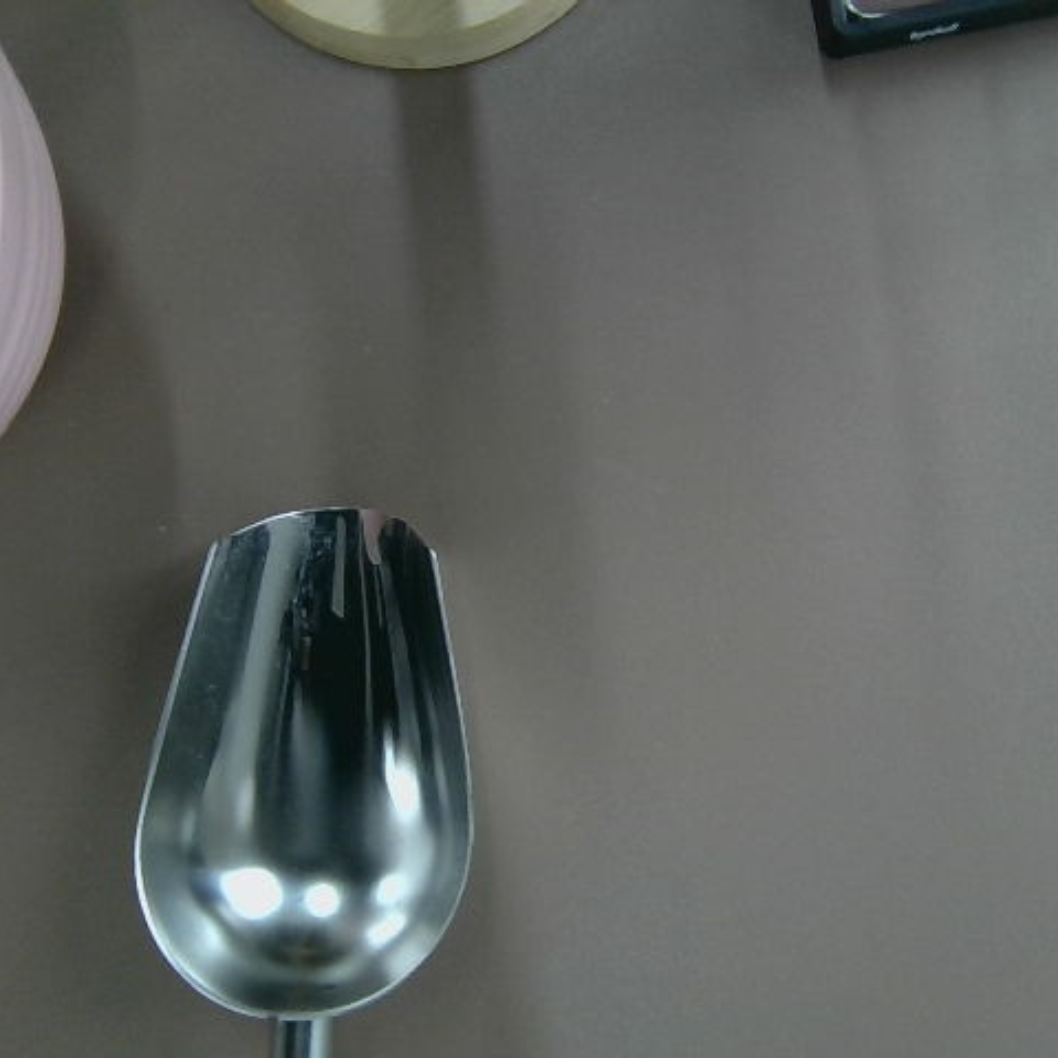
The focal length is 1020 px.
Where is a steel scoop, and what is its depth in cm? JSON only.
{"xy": [307, 772], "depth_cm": 30.8}
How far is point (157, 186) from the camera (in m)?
0.339
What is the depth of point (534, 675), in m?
0.339
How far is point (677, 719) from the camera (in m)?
0.339
